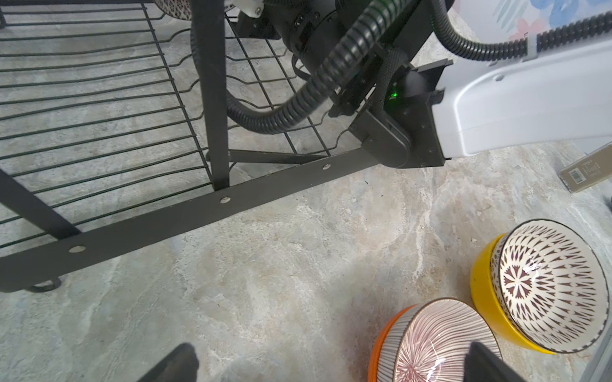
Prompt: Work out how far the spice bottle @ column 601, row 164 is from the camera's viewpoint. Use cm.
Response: 38 cm

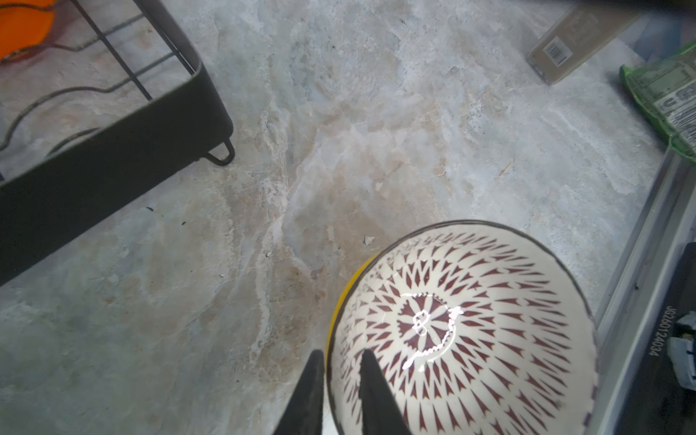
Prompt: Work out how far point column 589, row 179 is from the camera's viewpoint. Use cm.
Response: 23 cm

